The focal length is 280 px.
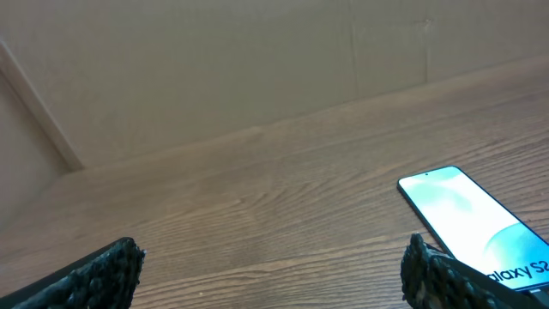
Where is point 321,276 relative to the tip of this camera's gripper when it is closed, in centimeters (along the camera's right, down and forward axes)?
(4.7, 8.8, 18.1)

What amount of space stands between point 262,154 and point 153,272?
0.867ft

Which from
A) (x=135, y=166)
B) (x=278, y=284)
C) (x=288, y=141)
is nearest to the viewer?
(x=278, y=284)

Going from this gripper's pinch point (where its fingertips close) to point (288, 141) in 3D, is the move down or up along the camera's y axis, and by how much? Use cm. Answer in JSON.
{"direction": "up", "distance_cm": 6.0}

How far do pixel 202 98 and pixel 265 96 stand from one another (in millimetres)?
138

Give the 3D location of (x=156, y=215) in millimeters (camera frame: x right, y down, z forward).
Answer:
(-191, 96, 445)

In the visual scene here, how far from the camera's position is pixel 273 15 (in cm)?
53.7

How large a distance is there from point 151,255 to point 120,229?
0.11 m

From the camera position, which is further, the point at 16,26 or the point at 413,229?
the point at 16,26

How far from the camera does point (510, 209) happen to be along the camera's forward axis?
0.28 metres

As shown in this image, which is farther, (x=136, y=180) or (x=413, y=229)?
(x=136, y=180)

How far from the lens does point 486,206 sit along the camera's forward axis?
0.934ft

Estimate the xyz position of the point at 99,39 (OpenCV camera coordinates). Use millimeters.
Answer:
(-353, -233, 554)

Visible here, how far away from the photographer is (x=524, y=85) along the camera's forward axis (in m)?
0.48

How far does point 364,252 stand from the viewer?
28.7cm

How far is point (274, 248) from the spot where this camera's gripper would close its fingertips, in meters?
0.24

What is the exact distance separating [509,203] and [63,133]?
33.10 inches

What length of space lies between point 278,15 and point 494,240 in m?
0.49

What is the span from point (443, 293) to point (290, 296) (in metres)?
0.22

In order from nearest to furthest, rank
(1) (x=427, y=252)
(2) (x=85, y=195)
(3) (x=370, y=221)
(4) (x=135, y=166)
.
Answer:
(1) (x=427, y=252), (3) (x=370, y=221), (2) (x=85, y=195), (4) (x=135, y=166)

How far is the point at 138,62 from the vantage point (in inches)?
22.72

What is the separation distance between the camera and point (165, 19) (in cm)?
53.8

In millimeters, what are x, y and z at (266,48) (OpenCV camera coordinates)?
(-19, -217, 566)

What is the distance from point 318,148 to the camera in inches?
19.14

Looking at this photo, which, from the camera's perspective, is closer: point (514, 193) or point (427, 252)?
point (427, 252)

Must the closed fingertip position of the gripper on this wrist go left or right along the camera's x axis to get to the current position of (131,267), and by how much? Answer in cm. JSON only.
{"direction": "left", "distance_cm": 4.7}

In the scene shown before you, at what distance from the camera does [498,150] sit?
36.2 cm
